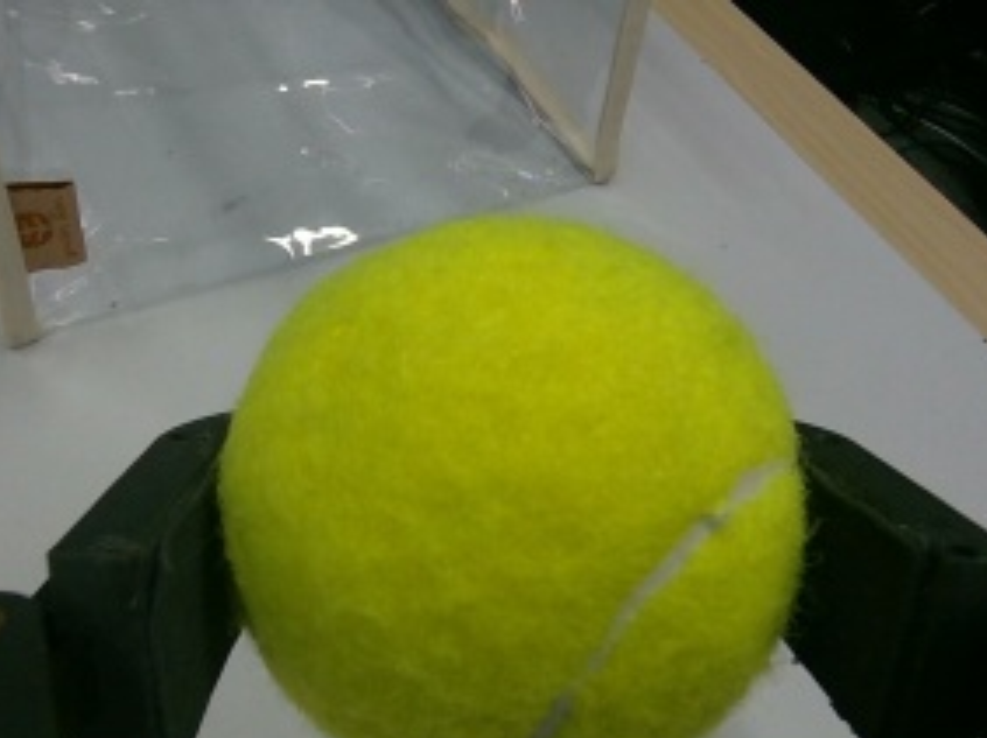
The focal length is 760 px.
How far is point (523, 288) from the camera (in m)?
0.074
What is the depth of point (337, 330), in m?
0.076
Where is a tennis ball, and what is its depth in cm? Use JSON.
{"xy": [512, 498], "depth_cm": 6.6}
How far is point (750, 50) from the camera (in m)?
0.456
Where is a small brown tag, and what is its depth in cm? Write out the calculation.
Pixel: (43, 201)
Edge pixels: (18, 228), (80, 218)
Span in the image = √((80 − 18)² + (228 − 218)²) = 63 px
Physical span ≈ 1.7 cm
Depth = focal length × physical span / span in the image = 760 × 1.7 / 63 = 20.5 cm
